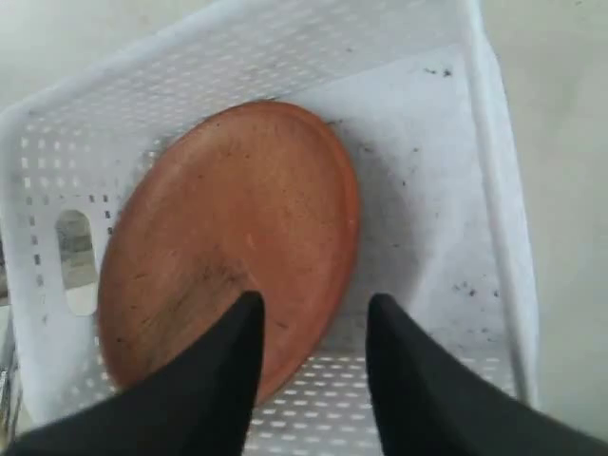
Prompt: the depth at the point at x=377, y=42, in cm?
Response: 20.0 cm.

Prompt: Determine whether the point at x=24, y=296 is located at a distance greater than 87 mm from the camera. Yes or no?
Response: Yes.

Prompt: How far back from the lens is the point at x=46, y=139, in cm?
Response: 22.7 cm.

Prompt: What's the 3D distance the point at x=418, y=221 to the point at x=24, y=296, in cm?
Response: 17.6 cm.

